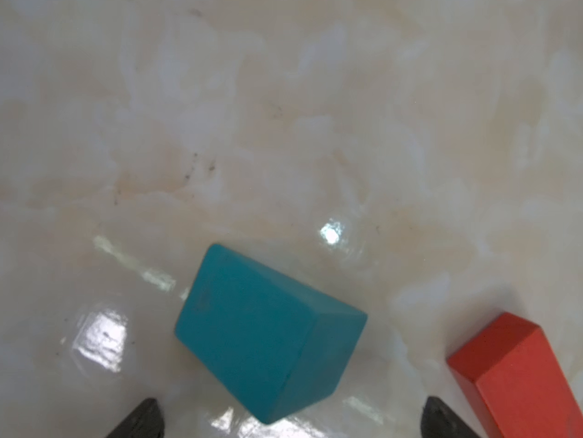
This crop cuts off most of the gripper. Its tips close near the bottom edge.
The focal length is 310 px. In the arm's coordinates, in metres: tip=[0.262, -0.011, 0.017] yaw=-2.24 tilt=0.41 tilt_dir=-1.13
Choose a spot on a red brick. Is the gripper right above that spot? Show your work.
Red brick: at (526, 403)
Spot straight below the gripper: (288, 398)
Gap right in the image ≈ 0.077 m
Gap up in the image ≈ -0.001 m
Image right, in the arm's axes = (cos(yaw), sin(yaw)) = (cos(-2.24), sin(-2.24)) = (-0.620, -0.784)
Image up, in the arm's axes = (-sin(yaw), cos(yaw)) = (0.784, -0.620)
Move = gap right × image right + gap up × image up = 0.077 × (-0.620, -0.784) + (-0.001) × (0.784, -0.620) = (-0.049, -0.060) m
Target = tip + move = (0.262, -0.011) + (-0.049, -0.060) = (0.213, -0.071) m
Distance to move = √((-0.049)² + (-0.060)²) = 0.077 m
Lined up (within 0.02 m)? 0.077 ≥ 0.02, so no
